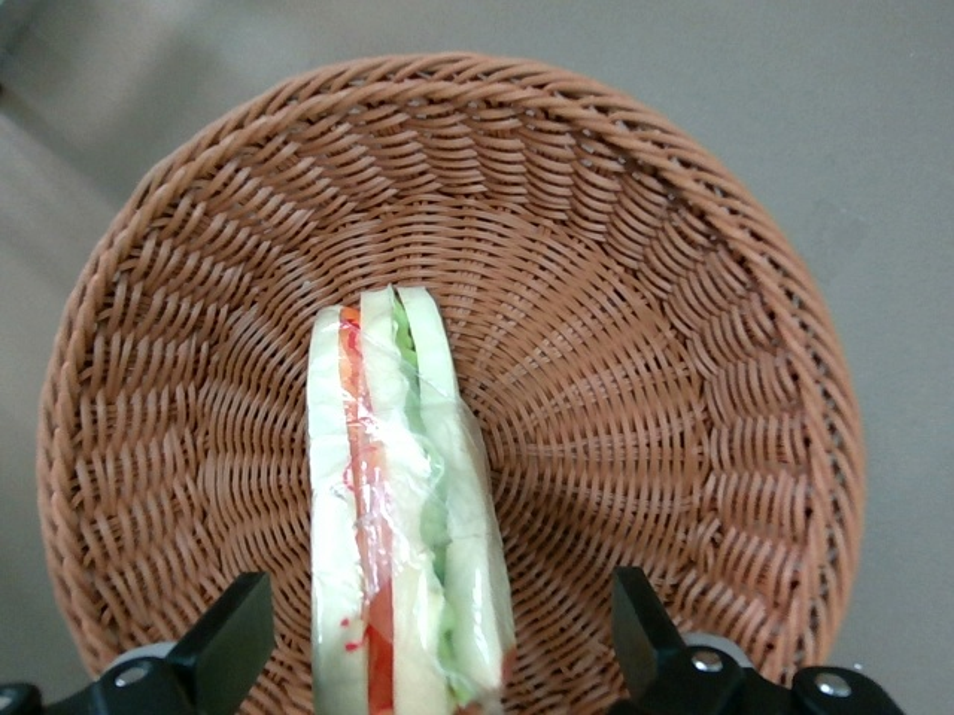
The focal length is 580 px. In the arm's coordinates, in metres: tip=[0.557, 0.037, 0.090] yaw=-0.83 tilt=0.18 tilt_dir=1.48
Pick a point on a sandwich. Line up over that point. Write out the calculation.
Sandwich: pixel (397, 523)
Going straight down, the gripper lands at: (438, 551)
Gap right in the picture ≈ -0.009 m
Gap up in the picture ≈ 0.011 m
Picture right, in the arm's axes = (cos(yaw), sin(yaw)) = (cos(-0.83), sin(-0.83)) = (0.675, -0.738)
Picture up, in the arm's axes = (-sin(yaw), cos(yaw)) = (0.738, 0.675)
Move = gap right × picture right + gap up × picture up = -0.009 × (0.675, -0.738) + 0.011 × (0.738, 0.675) = (0.002, 0.014) m
Target = tip + move = (0.557, 0.037) + (0.002, 0.014) = (0.559, 0.051) m
Distance to move = √(0.002² + 0.014²) = 0.014 m
Lined up before the move (within 0.02 m)? 0.014 < 0.02, so yes
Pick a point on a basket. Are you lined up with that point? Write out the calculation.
Basket: pixel (641, 315)
Going straight down, the gripper lands at: (438, 551)
Gap right in the picture ≈ 0.069 m
Gap up in the picture ≈ 0.070 m
Picture right, in the arm's axes = (cos(yaw), sin(yaw)) = (cos(-0.83), sin(-0.83)) = (0.675, -0.738)
Picture up, in the arm's axes = (-sin(yaw), cos(yaw)) = (0.738, 0.675)
Move = gap right × picture right + gap up × picture up = 0.069 × (0.675, -0.738) + 0.070 × (0.738, 0.675) = (0.098, -0.004) m
Target = tip + move = (0.557, 0.037) + (0.098, -0.004) = (0.655, 0.033) m
Distance to move = √(0.098² + (-0.004)²) = 0.098 m
Lined up (within 0.02 m)? 0.098 ≥ 0.02, so no
